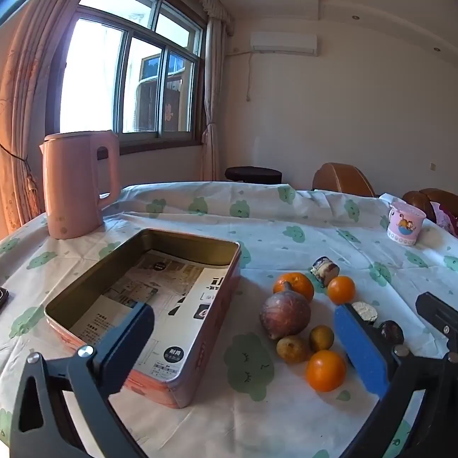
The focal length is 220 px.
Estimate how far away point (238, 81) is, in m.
2.11
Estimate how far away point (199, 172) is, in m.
2.36
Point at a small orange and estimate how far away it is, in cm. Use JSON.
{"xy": [325, 374], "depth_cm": 13.6}
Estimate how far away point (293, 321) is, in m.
0.18
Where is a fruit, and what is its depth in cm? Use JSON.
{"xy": [285, 313], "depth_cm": 17.8}
